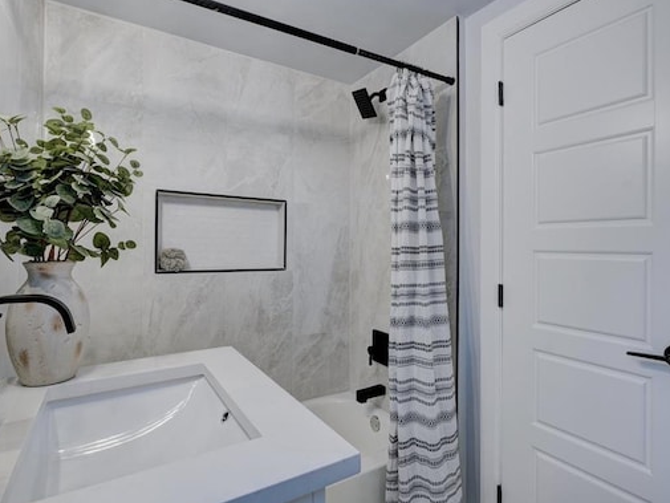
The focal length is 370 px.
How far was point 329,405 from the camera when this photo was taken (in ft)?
7.77

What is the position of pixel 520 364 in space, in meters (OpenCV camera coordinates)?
(0.76, 0.46, 1.49)

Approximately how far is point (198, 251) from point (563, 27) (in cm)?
192

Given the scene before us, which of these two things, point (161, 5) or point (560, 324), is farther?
point (161, 5)

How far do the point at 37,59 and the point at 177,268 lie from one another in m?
1.05

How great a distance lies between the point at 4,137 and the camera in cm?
123

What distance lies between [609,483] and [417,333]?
2.61 feet

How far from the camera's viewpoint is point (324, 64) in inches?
88.0

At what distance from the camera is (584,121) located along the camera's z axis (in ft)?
4.11

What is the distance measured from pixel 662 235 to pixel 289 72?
205 cm

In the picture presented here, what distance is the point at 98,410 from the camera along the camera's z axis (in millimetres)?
1109

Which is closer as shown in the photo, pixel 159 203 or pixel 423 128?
pixel 423 128

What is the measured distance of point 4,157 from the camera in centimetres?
90

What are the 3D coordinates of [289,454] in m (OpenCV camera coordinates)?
(-0.08, 0.38, 0.71)

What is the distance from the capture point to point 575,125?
1.28m

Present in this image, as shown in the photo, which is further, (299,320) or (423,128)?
(299,320)

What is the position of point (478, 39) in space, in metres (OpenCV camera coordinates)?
(0.66, -0.98, 1.67)

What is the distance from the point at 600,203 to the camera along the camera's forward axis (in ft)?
3.99

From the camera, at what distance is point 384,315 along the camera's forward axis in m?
2.22

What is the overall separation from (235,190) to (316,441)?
162 centimetres

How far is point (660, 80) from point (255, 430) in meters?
1.50

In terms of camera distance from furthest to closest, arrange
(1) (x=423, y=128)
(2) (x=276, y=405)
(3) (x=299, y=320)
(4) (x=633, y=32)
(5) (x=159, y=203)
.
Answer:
(3) (x=299, y=320)
(5) (x=159, y=203)
(1) (x=423, y=128)
(4) (x=633, y=32)
(2) (x=276, y=405)

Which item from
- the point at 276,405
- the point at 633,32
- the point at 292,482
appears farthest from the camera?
the point at 633,32
